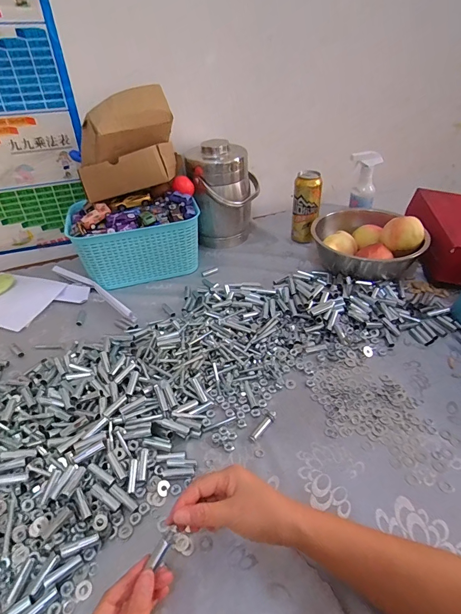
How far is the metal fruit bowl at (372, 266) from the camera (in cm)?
76.2
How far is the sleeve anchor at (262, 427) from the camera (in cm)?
50.0
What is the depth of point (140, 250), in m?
0.739
